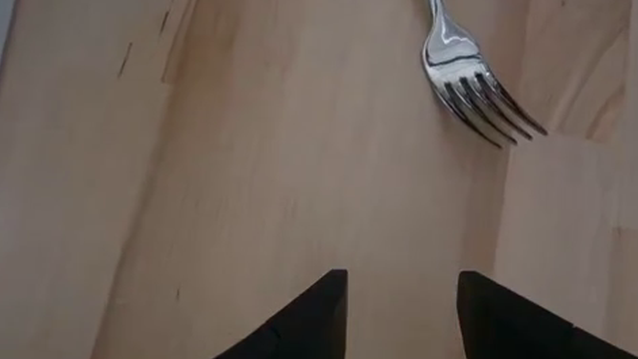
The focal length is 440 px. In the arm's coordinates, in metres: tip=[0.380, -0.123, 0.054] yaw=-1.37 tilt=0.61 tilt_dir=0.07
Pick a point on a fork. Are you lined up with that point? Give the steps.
Fork: at (469, 90)
Spot straight below the gripper: (382, 307)
Offset right in the image ≈ 0.035 m
Offset up in the image ≈ 0.087 m
Image right, in the arm's axes = (cos(yaw), sin(yaw)) = (cos(-1.37), sin(-1.37)) = (0.199, -0.980)
Image up, in the arm's axes = (-sin(yaw), cos(yaw)) = (0.980, 0.199)
Move = offset right * image right + offset up * image up = 0.035 * (0.199, -0.980) + 0.087 * (0.980, 0.199) = (0.092, -0.017) m
New position = tip + move = (0.380, -0.123) + (0.092, -0.017) = (0.472, -0.140) m
Length of the move = sqrt(0.092^2 + (-0.017)^2) = 0.094 m
Lined up (within 0.02 m)? 0.094 >= 0.02, so no
